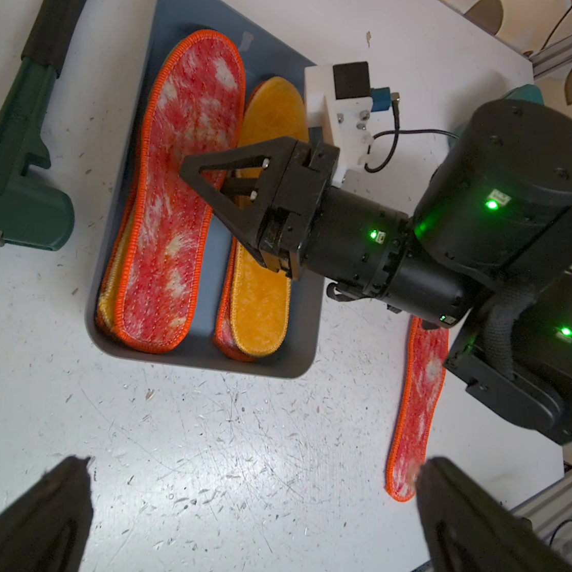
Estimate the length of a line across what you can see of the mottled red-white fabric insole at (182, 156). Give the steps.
True size ≈ 24.4 cm
Opposite edges: (135, 347), (214, 31)
Size in the image = sqrt((214 - 135)^2 + (347 - 31)^2) = 326 px
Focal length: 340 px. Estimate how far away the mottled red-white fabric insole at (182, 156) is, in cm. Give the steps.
Distance from the camera = focal length * true size / size in the image = 340 * 24.4 / 326 = 25.4 cm
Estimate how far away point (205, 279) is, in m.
0.30
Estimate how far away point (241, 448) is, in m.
0.30
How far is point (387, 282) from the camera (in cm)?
21.4
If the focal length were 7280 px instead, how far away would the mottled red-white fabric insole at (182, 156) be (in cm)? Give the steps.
Distance from the camera = focal length * true size / size in the image = 7280 * 24.4 / 326 = 544.9 cm
